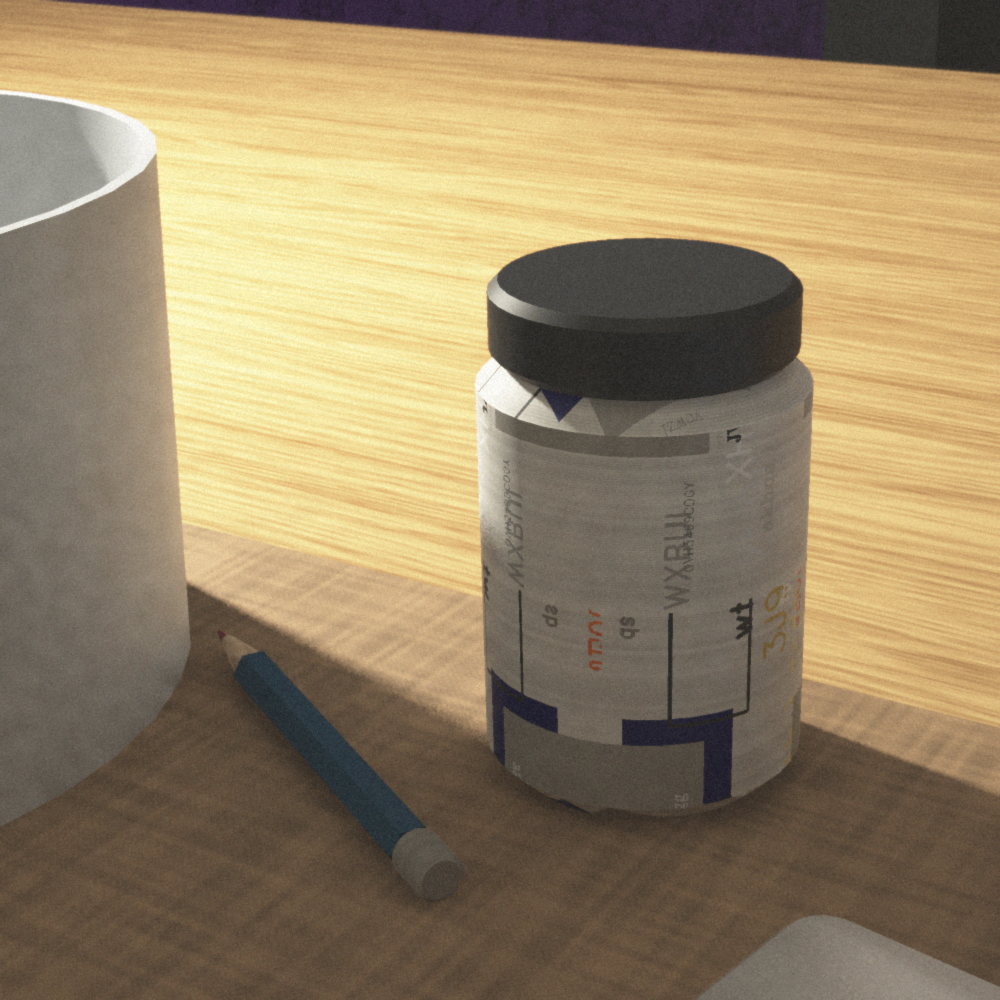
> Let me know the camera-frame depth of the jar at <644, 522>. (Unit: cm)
roughly 33.5 centimeters
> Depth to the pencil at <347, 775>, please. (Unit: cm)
roughly 36.6 centimeters
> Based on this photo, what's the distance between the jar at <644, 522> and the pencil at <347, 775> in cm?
roughly 8.0 centimeters
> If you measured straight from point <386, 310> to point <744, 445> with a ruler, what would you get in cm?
roughly 36.8 centimeters
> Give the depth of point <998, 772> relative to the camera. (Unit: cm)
roughly 37.8 centimeters
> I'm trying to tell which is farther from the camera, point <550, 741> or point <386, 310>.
point <386, 310>
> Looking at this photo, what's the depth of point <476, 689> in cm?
roughly 41.6 centimeters
